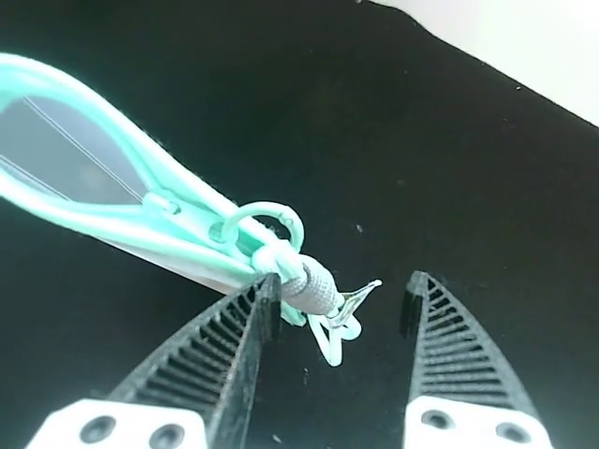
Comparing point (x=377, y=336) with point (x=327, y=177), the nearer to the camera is point (x=377, y=336).
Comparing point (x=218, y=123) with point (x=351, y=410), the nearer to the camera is point (x=351, y=410).
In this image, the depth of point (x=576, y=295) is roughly 332 millimeters.
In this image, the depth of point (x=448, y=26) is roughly 364 millimeters.
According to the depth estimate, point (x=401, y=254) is 350 millimeters from the camera.
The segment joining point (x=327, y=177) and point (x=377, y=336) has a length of 143 millimeters.
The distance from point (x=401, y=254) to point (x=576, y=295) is 137 millimeters.
